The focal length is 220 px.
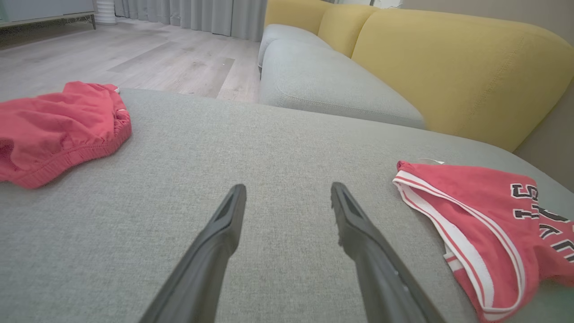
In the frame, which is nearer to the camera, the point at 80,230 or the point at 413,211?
the point at 80,230

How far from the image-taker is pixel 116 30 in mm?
2330

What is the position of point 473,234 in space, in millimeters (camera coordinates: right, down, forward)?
(195, 66, 222)

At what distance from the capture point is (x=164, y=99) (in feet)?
1.275

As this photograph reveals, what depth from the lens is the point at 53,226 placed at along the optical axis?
0.568ft

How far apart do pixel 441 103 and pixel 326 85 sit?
0.419 meters

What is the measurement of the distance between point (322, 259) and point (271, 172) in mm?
118

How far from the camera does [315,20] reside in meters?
2.486

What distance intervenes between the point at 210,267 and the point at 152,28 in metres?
3.742

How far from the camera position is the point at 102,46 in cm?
177.9

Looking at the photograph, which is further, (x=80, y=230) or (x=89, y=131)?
(x=89, y=131)

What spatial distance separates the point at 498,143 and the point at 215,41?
313.7cm

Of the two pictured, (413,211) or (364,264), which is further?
(413,211)

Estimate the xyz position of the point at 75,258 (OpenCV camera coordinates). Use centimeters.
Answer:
(-16.2, 6.7, 15.9)

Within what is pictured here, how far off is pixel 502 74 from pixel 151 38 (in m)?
2.905

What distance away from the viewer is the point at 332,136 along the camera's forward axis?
0.375 meters

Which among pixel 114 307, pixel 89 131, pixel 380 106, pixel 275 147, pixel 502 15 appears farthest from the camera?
pixel 502 15

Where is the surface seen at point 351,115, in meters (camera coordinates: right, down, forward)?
(0.209, -0.180, 0.705)

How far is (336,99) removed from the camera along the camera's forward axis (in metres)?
0.690

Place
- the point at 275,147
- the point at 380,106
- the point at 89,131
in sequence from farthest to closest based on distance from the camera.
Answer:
the point at 380,106 → the point at 275,147 → the point at 89,131

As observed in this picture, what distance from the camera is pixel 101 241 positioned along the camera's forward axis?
172mm

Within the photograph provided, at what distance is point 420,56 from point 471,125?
38.8 centimetres

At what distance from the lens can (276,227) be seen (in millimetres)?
213
